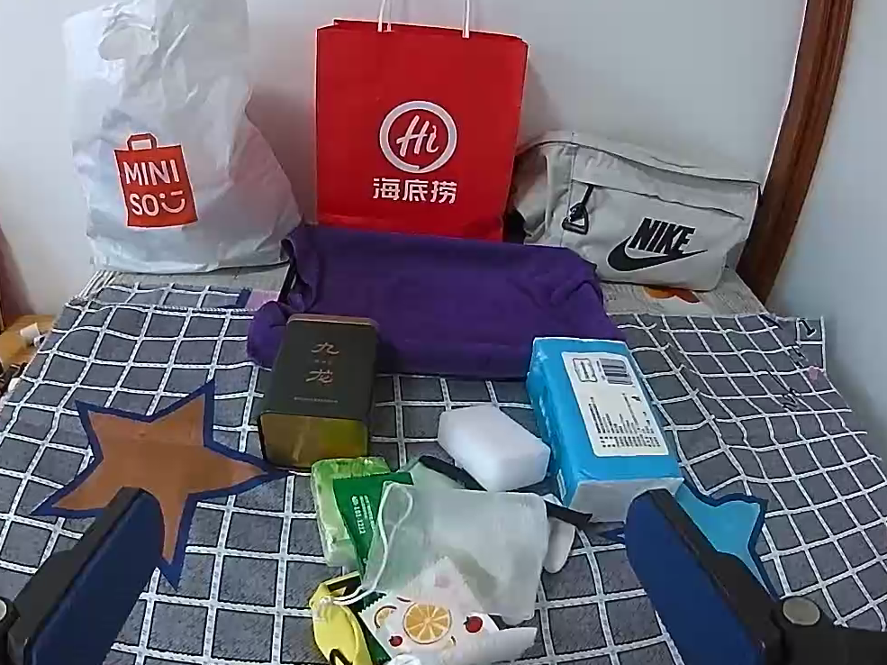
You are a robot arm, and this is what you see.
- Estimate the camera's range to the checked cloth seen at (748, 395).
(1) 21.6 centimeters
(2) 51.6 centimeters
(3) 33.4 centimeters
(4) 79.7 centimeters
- (2) 51.6 centimeters
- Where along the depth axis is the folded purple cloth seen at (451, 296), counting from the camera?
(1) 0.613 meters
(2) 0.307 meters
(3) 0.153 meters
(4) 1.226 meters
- (1) 0.613 meters
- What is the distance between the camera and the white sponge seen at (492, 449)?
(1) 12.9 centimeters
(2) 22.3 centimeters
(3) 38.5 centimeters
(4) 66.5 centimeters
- (3) 38.5 centimeters
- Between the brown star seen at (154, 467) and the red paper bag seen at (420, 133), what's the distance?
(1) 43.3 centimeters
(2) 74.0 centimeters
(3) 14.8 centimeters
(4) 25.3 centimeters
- (1) 43.3 centimeters
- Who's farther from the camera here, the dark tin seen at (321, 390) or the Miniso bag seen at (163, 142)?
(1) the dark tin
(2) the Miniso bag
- (2) the Miniso bag
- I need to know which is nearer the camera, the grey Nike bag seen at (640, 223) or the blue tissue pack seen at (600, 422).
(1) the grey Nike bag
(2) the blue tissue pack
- (2) the blue tissue pack
